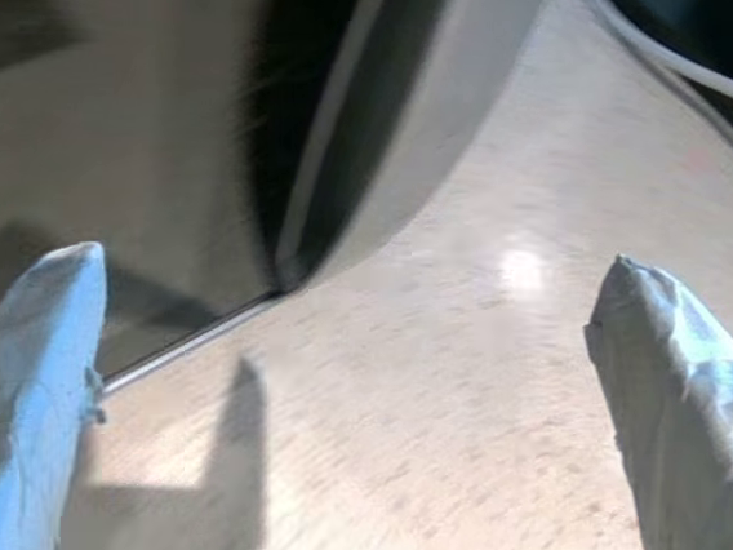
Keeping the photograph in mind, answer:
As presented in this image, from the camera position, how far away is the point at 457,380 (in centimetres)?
35.5

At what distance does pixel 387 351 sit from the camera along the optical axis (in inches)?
13.92

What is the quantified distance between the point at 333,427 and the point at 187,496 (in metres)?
0.06

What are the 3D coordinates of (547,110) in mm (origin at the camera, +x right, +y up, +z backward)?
(89, 82, -435)

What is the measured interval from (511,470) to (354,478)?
0.216 feet

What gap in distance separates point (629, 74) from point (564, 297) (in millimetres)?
143

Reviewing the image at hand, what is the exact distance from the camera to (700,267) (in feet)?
1.36

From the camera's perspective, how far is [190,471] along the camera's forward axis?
1.015 ft

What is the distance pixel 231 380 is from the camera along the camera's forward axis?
331mm

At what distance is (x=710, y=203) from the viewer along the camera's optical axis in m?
0.43

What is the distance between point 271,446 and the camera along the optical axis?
32.3cm

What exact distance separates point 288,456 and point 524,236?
0.15m

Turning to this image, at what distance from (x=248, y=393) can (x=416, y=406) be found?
0.228ft

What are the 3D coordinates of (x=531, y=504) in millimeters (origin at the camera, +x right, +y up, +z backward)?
(65, -92, -338)

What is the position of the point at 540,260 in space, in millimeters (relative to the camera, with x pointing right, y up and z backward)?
(78, 6, -393)

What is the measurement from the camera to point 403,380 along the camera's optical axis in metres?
0.35

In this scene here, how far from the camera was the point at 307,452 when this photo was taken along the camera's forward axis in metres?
0.33

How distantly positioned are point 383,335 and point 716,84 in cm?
21.5
